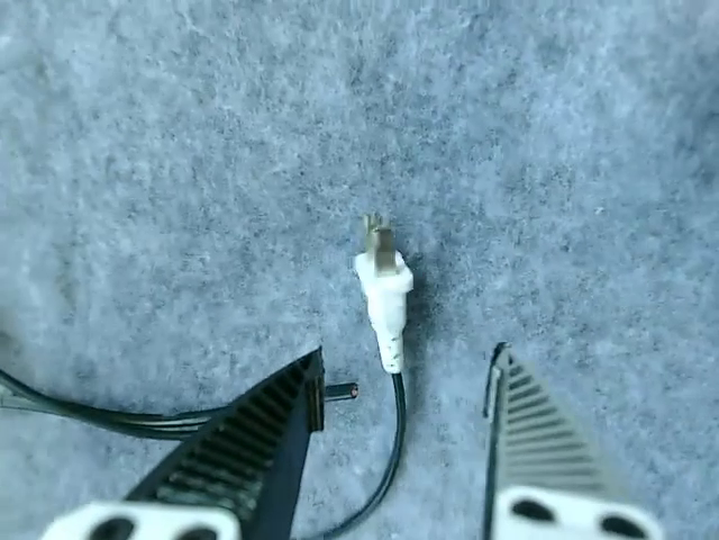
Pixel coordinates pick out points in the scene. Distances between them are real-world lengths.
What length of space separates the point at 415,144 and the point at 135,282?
0.099 meters

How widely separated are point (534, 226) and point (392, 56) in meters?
0.065

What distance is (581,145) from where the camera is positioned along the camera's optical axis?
0.142 m

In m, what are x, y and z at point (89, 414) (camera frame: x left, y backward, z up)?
(0.097, -0.185, -0.052)

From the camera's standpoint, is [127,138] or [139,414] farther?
[139,414]

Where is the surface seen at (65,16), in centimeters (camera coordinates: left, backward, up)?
(7.5, -12.9, 6.5)

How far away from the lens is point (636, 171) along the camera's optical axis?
0.145 metres

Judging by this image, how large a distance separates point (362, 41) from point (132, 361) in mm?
131

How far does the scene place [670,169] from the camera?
0.144 metres

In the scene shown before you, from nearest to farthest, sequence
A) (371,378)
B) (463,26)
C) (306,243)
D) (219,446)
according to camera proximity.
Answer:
1. (219,446)
2. (463,26)
3. (306,243)
4. (371,378)

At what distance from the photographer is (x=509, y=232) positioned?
15.4 cm

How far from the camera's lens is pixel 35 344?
0.177m

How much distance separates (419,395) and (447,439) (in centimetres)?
2.4

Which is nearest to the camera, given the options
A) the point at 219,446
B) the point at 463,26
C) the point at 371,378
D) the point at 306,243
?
the point at 219,446

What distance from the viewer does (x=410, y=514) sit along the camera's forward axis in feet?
0.699

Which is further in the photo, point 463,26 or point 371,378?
point 371,378

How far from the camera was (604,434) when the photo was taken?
0.191 m

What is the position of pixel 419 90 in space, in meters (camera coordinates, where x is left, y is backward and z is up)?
(-0.017, -0.136, 0.048)

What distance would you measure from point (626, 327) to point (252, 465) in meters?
0.136

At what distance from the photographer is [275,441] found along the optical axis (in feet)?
0.309

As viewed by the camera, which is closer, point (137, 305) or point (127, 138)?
point (127, 138)

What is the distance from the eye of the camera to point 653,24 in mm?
128
